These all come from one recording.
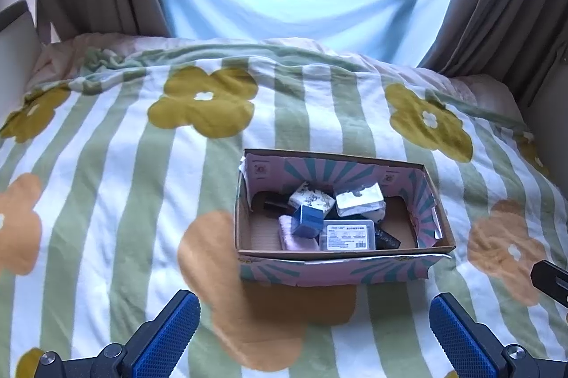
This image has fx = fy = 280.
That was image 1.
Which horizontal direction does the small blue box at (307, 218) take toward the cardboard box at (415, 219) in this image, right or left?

right

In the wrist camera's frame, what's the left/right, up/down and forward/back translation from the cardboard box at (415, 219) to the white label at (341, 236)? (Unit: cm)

left by 14.5, down by 2.5, back by 6.2

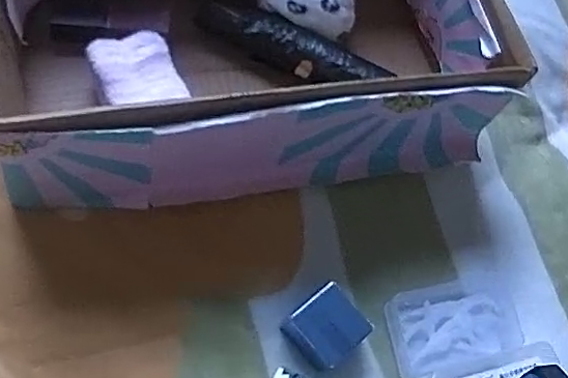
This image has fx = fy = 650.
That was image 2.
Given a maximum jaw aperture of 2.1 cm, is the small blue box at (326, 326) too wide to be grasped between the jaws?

Yep

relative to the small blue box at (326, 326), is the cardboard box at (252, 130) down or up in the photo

up

